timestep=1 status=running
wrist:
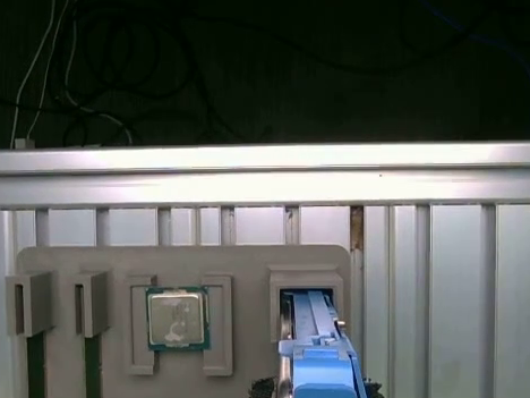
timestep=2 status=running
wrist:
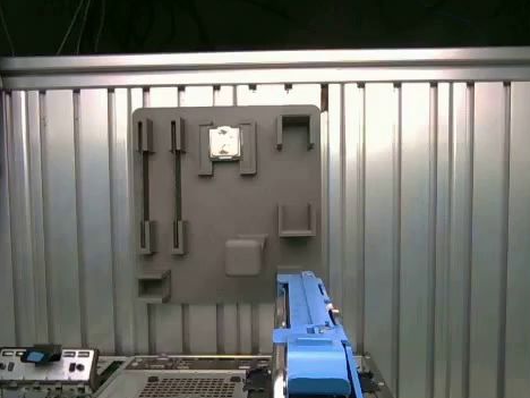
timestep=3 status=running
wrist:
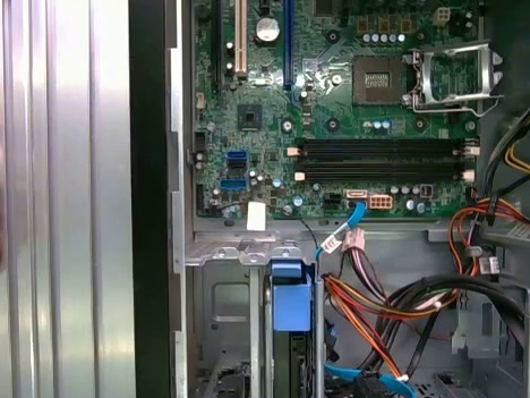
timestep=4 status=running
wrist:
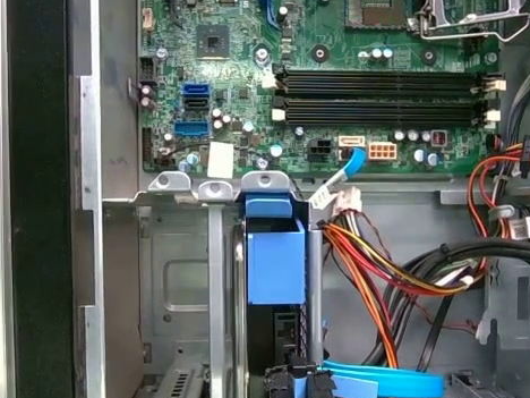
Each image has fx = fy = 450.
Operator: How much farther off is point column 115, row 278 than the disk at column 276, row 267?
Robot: 3.5 in
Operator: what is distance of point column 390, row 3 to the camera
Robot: 12.3 in
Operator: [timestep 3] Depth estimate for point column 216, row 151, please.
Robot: 15.8 in
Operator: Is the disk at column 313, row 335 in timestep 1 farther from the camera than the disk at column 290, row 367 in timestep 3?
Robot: no
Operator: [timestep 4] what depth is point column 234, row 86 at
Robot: 12.2 in
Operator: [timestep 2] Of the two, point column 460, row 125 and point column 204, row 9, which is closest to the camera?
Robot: point column 460, row 125
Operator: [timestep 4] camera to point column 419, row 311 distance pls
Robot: 12.6 in
